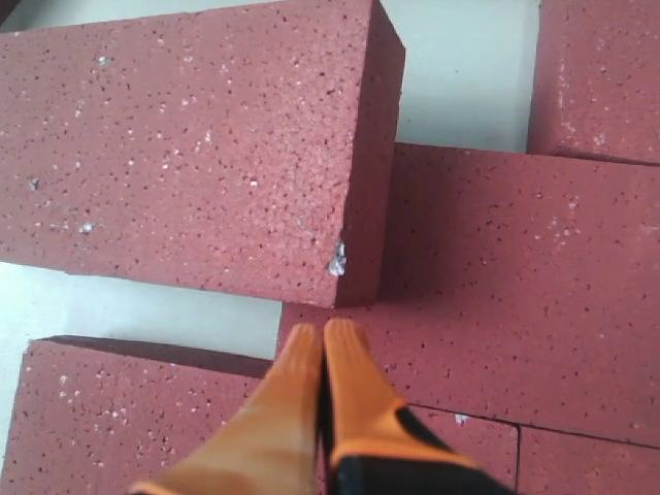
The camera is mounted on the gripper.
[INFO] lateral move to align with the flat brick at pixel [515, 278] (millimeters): right by 86
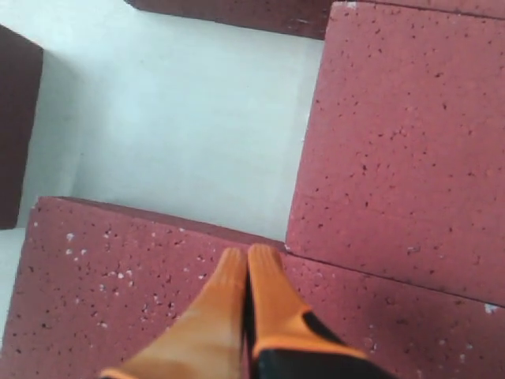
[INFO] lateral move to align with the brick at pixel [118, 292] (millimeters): left by 62
